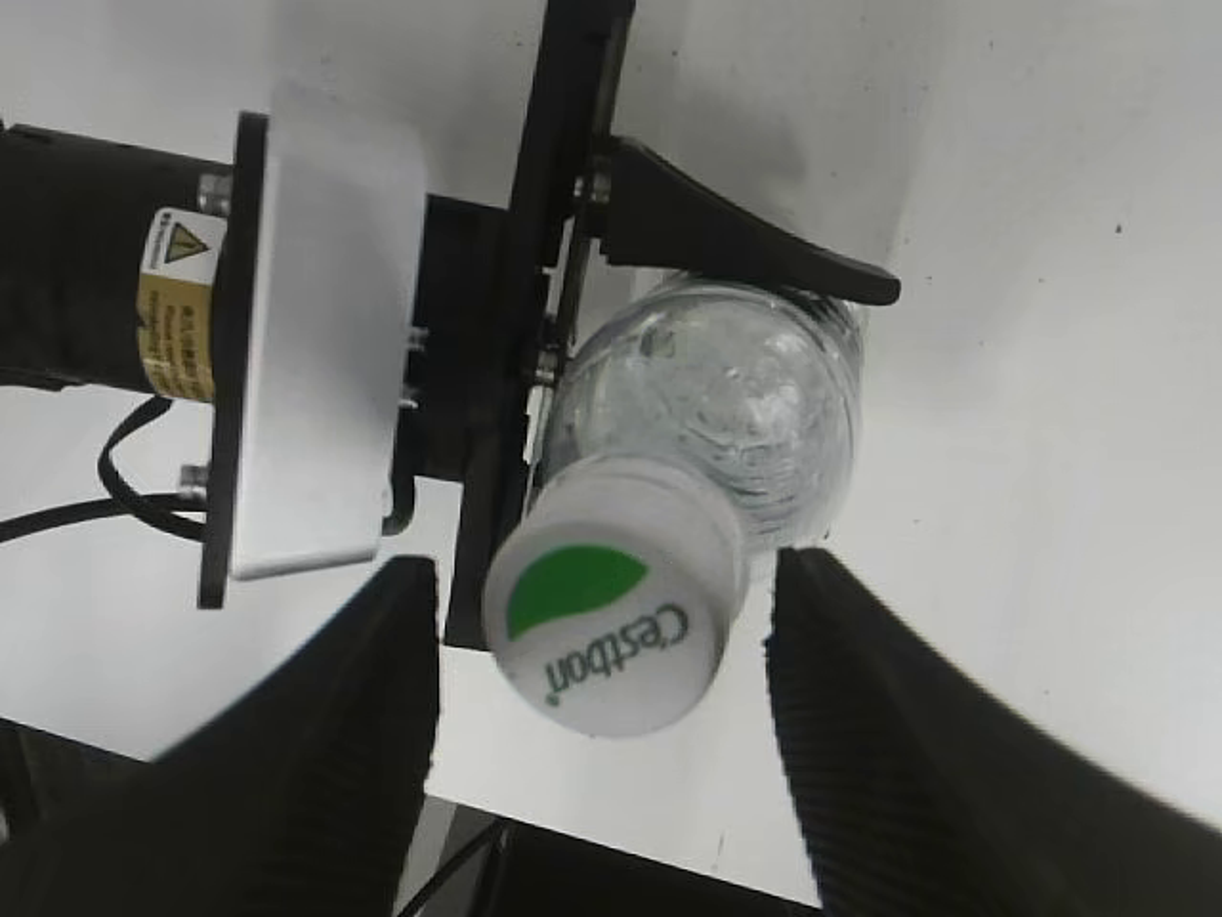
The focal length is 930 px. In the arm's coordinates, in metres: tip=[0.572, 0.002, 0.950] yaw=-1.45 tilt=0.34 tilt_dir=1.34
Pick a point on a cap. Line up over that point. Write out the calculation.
Cap: at (606, 623)
Where the gripper would land: (608, 618)
Error right in the image ≈ 0.000 m
Error up in the image ≈ -0.001 m
Image right, in the arm's axes = (cos(yaw), sin(yaw)) = (cos(-1.45), sin(-1.45)) = (0.121, -0.993)
Image up, in the arm's axes = (-sin(yaw), cos(yaw)) = (0.993, 0.121)
Move = error right × image right + error up × image up = 0.000 × (0.121, -0.993) + (-0.001) × (0.993, 0.121) = (-0.001, 0.000) m
Target = tip + move = (0.572, 0.002) + (-0.001, 0.000) = (0.571, 0.002) m
Length of the move = √((-0.001)² + 0.000²) = 0.001 m
Lined up already (within 0.02 m)? 0.001 < 0.02, so yes
